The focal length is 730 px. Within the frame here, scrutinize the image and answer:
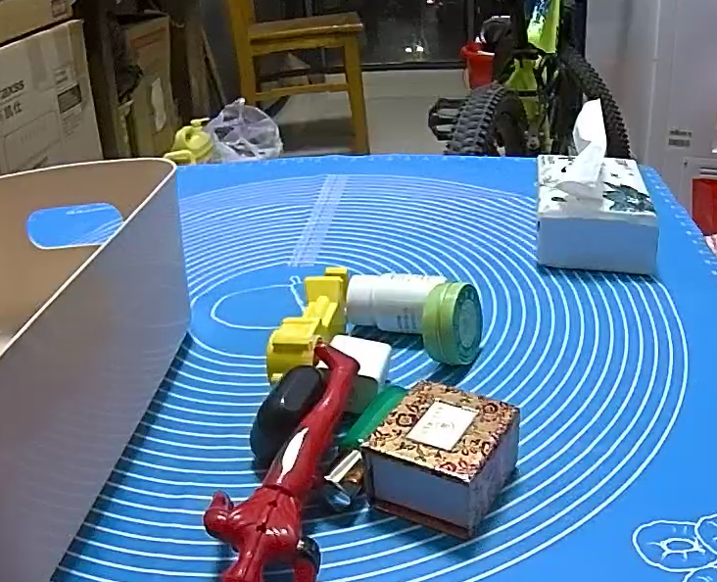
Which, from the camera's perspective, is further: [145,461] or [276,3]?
[276,3]

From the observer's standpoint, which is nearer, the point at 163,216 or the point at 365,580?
the point at 365,580

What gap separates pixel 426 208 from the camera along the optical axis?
66.4 cm

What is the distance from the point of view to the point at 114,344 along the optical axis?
1.164 feet

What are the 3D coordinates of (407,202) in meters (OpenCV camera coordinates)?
(0.045, -0.083, 0.679)

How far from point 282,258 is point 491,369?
0.223 metres

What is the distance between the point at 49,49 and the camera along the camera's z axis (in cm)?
120.9

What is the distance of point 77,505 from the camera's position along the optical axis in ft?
1.040

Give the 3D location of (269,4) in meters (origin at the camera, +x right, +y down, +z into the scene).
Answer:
(-0.373, -1.202, 2.877)

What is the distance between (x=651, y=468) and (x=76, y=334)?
286mm

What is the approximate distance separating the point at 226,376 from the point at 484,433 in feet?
0.607

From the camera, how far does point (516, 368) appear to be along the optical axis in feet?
1.405

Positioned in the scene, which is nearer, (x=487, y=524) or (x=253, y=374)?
(x=487, y=524)

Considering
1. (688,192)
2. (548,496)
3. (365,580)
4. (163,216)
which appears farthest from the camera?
(688,192)

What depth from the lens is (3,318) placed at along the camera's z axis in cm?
51.5

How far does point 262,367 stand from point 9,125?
3.011 ft

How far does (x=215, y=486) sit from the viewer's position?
35.5 centimetres

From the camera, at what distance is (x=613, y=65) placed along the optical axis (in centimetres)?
173.3

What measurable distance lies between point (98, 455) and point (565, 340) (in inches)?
11.35

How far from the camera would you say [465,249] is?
1.911 feet

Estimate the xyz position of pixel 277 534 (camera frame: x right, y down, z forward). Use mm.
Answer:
(-34, 97, 283)

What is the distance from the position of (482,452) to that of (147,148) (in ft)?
5.344

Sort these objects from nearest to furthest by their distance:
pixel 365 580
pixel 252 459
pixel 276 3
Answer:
pixel 365 580 → pixel 252 459 → pixel 276 3
